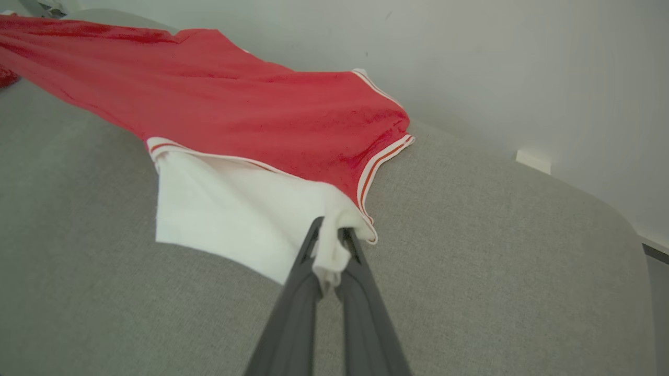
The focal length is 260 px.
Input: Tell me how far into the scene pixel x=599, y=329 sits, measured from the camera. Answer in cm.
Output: That's 27.5 centimeters.
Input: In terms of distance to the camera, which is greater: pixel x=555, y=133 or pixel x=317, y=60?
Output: My answer is pixel x=317, y=60.
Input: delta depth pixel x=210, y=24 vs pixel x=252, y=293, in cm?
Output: By about 43.8 centimeters.
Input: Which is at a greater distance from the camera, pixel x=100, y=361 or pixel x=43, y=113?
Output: Pixel x=43, y=113 is deeper.
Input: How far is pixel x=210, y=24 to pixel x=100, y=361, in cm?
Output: That's roughly 76.2 centimeters.
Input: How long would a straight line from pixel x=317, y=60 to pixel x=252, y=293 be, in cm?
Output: I get 58.1 centimeters.
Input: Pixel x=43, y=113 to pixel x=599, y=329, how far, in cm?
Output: Roughly 71.0 centimeters in a straight line.
